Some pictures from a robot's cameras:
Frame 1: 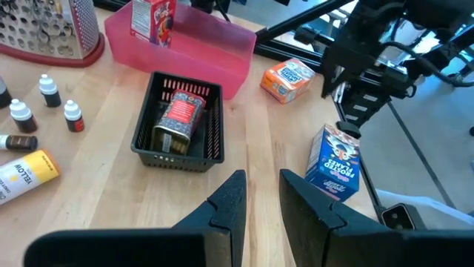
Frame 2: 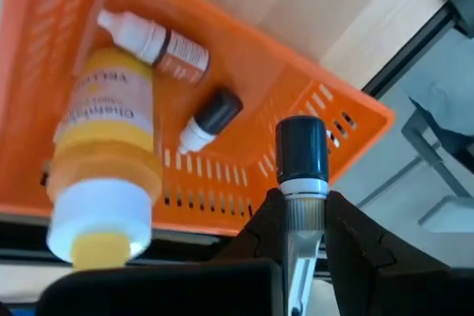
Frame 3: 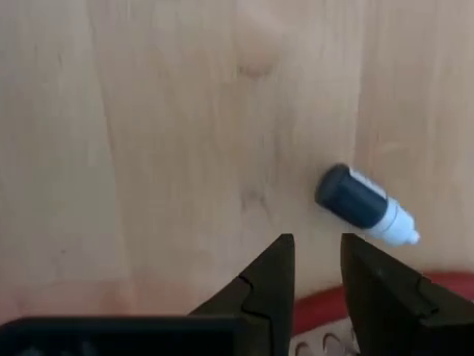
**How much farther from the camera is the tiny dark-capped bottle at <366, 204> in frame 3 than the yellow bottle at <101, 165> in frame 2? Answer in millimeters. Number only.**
30

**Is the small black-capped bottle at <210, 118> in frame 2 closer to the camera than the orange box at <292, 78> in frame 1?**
yes

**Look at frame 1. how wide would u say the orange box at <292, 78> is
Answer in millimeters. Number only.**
82

